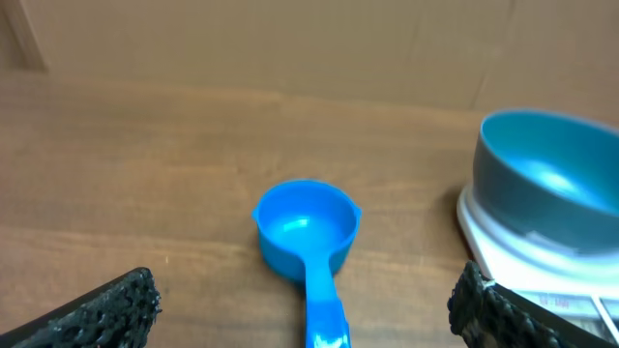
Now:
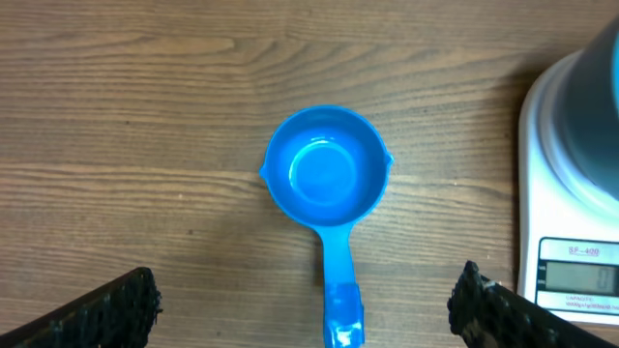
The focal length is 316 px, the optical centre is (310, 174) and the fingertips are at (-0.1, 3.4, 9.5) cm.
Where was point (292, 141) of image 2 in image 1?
[278, 209]
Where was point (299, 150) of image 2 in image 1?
[283, 219]
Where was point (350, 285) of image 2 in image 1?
[334, 302]
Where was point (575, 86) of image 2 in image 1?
[480, 174]
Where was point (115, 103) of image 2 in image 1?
[132, 196]
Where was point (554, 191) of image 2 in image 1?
[504, 255]
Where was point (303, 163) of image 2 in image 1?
[286, 227]
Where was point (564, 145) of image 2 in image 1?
[494, 217]
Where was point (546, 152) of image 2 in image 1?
[484, 226]
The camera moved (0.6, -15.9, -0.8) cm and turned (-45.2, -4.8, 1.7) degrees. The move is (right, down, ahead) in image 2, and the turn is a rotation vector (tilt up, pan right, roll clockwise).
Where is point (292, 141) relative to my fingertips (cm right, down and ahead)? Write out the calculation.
Match in image 1: (278, 209)
Lens distortion: small
Without the rotation = (278, 209) rotated by (45.2, 4.8, -1.7) degrees = (298, -79)
Parallax in y = -79 - 141 = -220 px
Pixels from centre = -79 - 174 = -253 px
Depth = (focal length × move down - pixels from centre × move ahead) / parallax = (316 × (-15.9) - (-253) × (-0.8)) / (-220) = (-5024.4 - 202.4) / (-220) = -5226.8 / (-220) = 23.8 cm
Right of the camera = (x - centre x) × depth / focal length = (292 - 310) × 23.8 / 316 = -1.4 cm
Down from the camera = (y - centre y) × depth / focal length = (141 - 174) × 23.8 / 316 = -2.5 cm
From the fingertips = (right, down, depth) - fingertips = (-1.4, -2.5, 23.8) - (-0.1, 3.4, 9.5) = (-1.3, -5.9, 14.3) cm
Is that point where the fingertips would close? no
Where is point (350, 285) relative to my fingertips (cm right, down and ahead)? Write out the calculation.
Match in image 1: (334, 302)
Lens distortion: small
Without the rotation = (334, 302) rotated by (45.2, 4.8, -1.7) degrees = (363, 37)
Parallax in y = 37 - 285 = -248 px
Pixels from centre = 37 - 174 = -137 px
Depth = (focal length × move down - pixels from centre × move ahead) / parallax = (316 × (-15.9) - (-137) × (-0.8)) / (-248) = (-5024.4 - 109.6) / (-248) = -5134 / (-248) = 20.7 cm
Right of the camera = (x - centre x) × depth / focal length = (350 - 310) × 20.7 / 316 = 2.6 cm
Down from the camera = (y - centre y) × depth / focal length = (285 - 174) × 20.7 / 316 = 7.3 cm
From the fingertips = (right, down, depth) - fingertips = (2.6, 7.3, 20.7) - (-0.1, 3.4, 9.5) = (2.7, 3.9, 11.2) cm
Is that point where the fingertips would close? no
